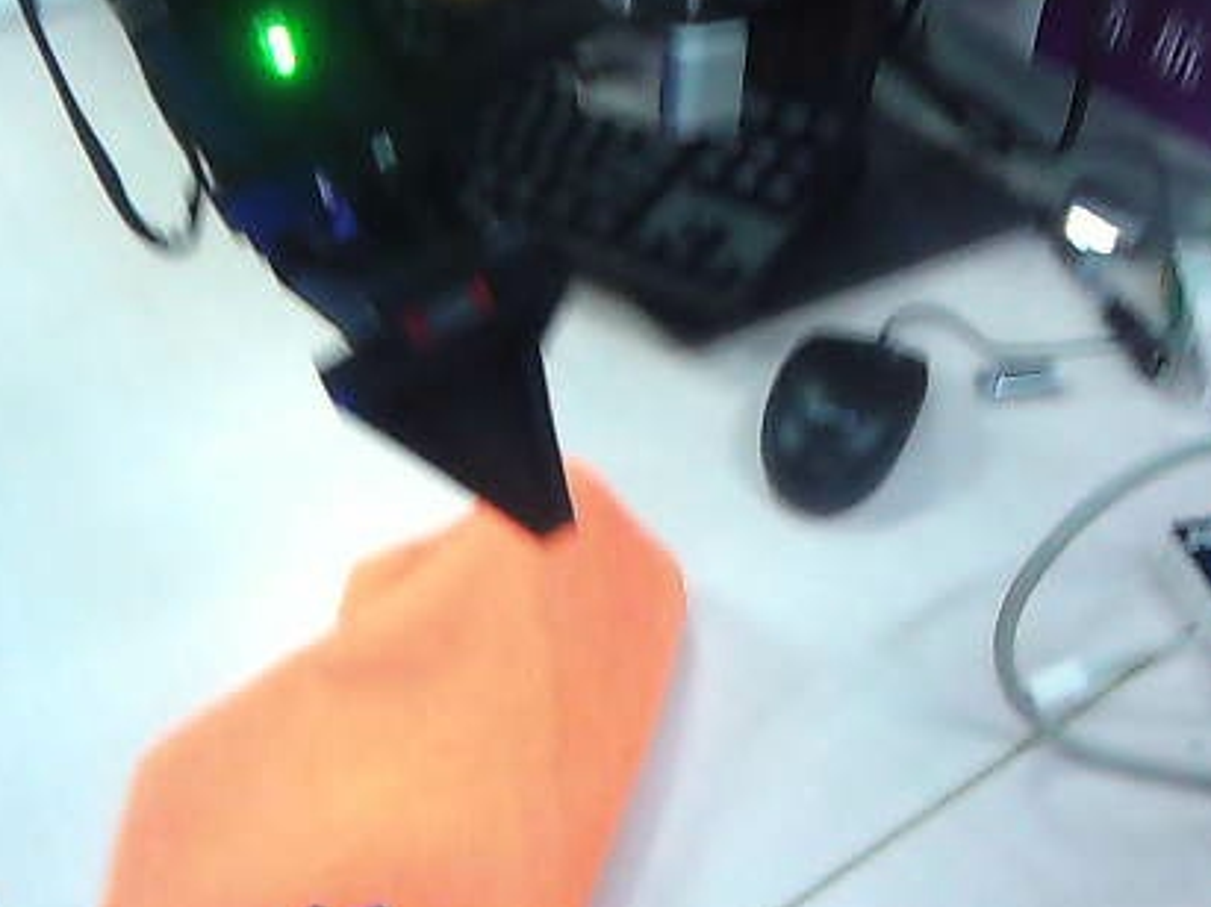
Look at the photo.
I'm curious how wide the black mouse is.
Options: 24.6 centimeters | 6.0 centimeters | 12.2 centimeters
6.0 centimeters
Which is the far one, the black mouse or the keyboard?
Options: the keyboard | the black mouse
the keyboard
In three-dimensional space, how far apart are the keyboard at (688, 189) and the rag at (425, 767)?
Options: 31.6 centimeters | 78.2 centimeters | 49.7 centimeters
31.6 centimeters
